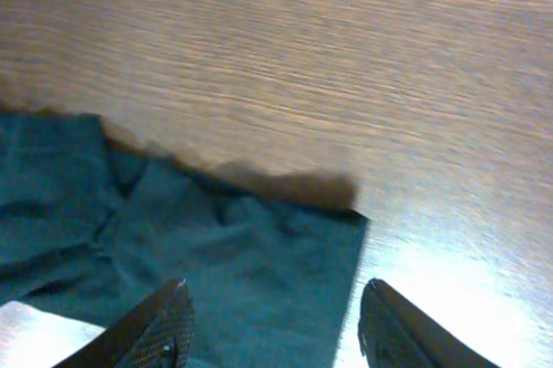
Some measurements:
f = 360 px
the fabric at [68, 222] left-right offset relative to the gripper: 15.9 cm to the left
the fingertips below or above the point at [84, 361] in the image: above
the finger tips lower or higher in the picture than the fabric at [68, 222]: lower
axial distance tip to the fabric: 16.0 cm
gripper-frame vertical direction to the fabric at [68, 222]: down
